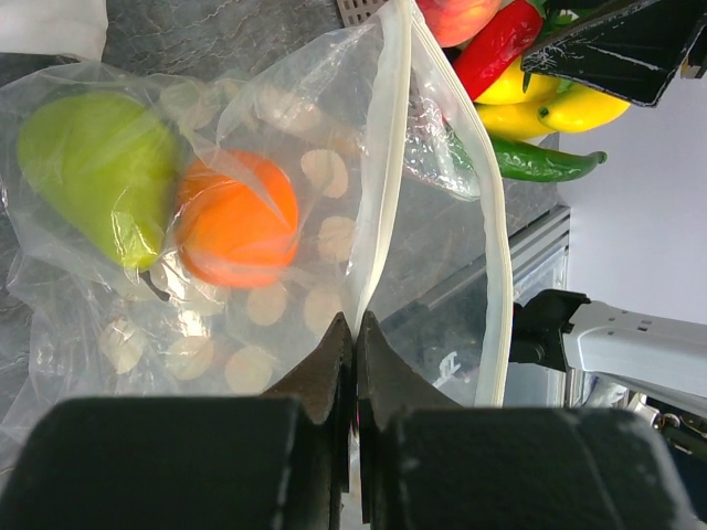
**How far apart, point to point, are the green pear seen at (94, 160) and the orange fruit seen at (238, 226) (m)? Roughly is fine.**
My estimate is 0.07 m.

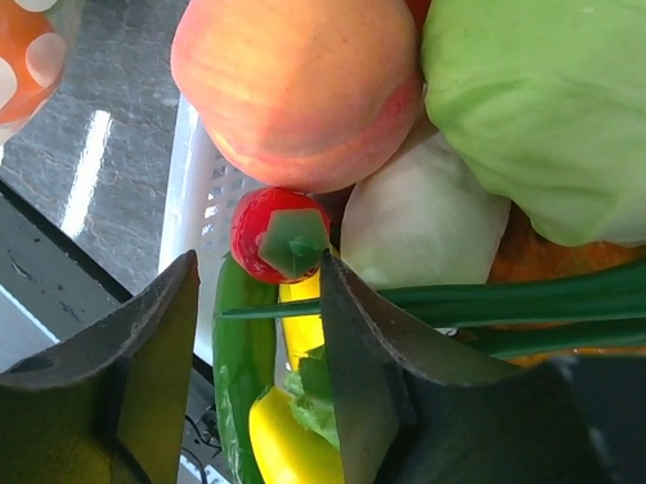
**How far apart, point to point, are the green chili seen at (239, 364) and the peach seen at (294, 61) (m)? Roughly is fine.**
My estimate is 0.14 m.

